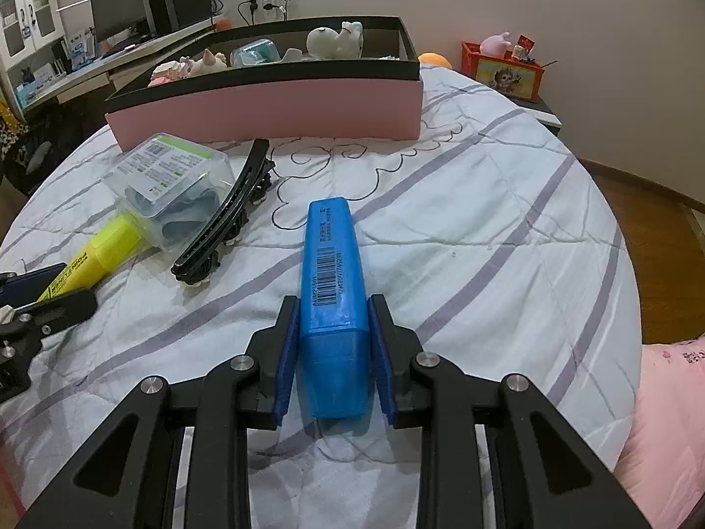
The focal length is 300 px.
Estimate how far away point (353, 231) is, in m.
0.138
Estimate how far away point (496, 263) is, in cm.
12.4
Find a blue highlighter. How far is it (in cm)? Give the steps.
Pixel: (333, 310)
Endpoints: (300, 308), (366, 308)
Span in the image = 366 - 300 = 66 px
Actual span ≈ 2.3 cm
Depth = focal length × actual span / span in the image = 300 × 2.3 / 66 = 10.5 cm
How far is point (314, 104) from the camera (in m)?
0.195
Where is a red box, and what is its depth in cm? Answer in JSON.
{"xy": [519, 80], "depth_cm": 90.8}
